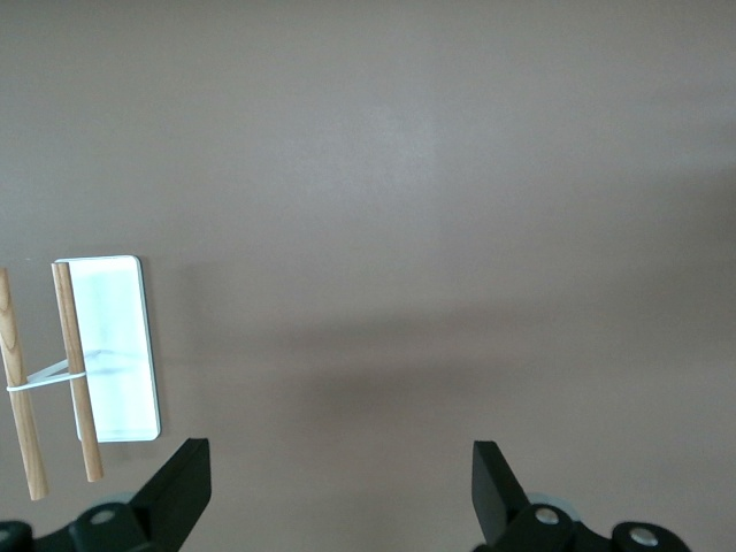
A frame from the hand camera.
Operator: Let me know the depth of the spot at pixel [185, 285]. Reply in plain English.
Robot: The spot at pixel [185, 285] has a depth from the camera of 55.1 centimetres.
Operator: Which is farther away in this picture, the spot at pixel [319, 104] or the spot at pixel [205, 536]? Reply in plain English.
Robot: Checking the spot at pixel [319, 104] against the spot at pixel [205, 536], the farther from the camera turns out to be the spot at pixel [205, 536].
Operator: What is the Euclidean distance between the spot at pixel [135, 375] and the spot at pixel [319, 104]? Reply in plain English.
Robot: Between the spot at pixel [135, 375] and the spot at pixel [319, 104], the distance is 40.9 centimetres.
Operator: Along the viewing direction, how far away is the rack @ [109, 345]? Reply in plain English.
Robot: The camera sees the rack @ [109, 345] at a depth of 56.2 centimetres.
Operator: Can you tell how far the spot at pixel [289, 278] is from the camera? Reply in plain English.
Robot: The spot at pixel [289, 278] has a depth from the camera of 54.6 centimetres.
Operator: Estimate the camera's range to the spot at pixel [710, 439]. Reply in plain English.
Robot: The spot at pixel [710, 439] appears at a camera distance of 55.8 centimetres.
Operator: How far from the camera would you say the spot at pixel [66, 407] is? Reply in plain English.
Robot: The spot at pixel [66, 407] has a depth from the camera of 57.9 centimetres.
